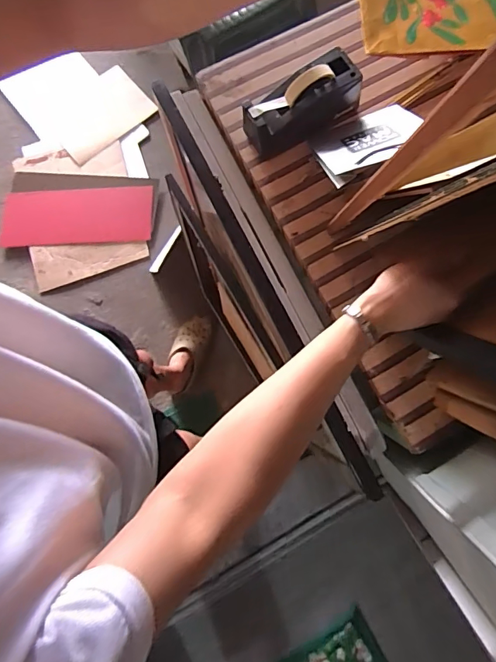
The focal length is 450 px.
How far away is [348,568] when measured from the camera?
4.608 ft

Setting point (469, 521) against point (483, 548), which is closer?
point (483, 548)

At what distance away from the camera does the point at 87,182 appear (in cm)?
163.4

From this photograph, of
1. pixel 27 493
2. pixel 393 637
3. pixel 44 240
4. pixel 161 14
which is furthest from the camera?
pixel 44 240

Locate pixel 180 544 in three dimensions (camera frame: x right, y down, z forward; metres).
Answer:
(-0.045, 0.152, 0.383)

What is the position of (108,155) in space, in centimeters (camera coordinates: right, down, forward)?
(-50.1, -66.2, 166.4)

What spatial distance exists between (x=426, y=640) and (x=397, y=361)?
1.032 metres

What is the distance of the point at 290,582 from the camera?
142.9 centimetres

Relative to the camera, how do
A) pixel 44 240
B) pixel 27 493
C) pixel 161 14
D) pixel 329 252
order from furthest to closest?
1. pixel 44 240
2. pixel 329 252
3. pixel 27 493
4. pixel 161 14

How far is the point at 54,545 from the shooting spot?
0.344 metres

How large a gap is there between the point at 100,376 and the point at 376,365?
0.391 metres

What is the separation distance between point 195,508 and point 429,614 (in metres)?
1.231

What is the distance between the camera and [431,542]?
849 mm

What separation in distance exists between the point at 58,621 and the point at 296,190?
2.071 feet

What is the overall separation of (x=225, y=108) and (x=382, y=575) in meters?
1.310

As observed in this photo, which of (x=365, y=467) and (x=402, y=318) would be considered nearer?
(x=402, y=318)

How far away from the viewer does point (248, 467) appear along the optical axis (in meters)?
0.413

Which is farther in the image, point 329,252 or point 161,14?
point 329,252

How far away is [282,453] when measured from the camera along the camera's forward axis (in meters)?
0.421

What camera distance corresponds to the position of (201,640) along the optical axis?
142.6cm

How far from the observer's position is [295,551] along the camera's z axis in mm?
1439

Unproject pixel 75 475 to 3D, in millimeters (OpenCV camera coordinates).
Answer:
(-126, 102, 393)

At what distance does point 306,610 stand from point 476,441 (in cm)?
95.7
